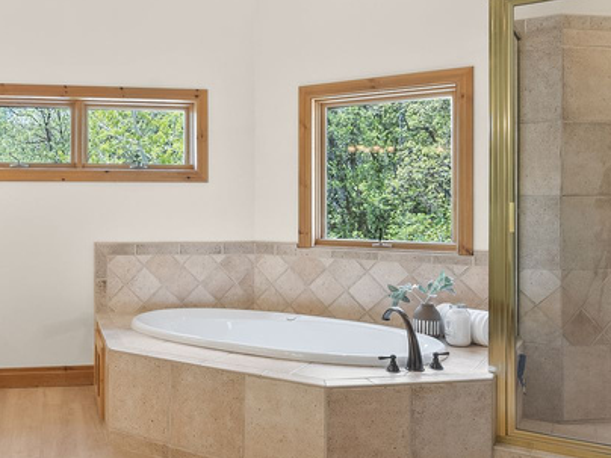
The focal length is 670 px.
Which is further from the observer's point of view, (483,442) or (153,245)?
(153,245)

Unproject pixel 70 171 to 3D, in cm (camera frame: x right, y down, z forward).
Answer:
(-147, -36, 399)

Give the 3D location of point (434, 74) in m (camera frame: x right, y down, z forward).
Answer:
(0.66, -0.86, 4.02)

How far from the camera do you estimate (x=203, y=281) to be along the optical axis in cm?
423

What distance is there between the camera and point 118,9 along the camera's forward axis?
4089 mm

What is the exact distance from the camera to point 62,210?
398cm

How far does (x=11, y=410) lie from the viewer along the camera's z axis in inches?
136

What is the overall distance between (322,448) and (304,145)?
213cm

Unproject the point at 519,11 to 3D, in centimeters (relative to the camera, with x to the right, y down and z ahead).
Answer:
(82, -89, 301)

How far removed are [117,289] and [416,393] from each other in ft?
6.63

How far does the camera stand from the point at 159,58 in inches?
165

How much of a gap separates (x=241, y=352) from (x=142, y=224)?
1.46 m

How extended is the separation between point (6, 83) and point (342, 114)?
2.08 meters

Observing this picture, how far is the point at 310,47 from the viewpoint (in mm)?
4294

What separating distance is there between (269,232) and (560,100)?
1.92 metres

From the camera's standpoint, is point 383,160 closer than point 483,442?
No

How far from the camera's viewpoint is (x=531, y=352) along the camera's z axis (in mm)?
2990

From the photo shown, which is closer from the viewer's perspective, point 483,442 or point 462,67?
point 483,442

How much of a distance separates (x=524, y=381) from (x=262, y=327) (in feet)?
4.80

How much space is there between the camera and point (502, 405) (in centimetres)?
296

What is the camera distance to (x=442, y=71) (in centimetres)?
402
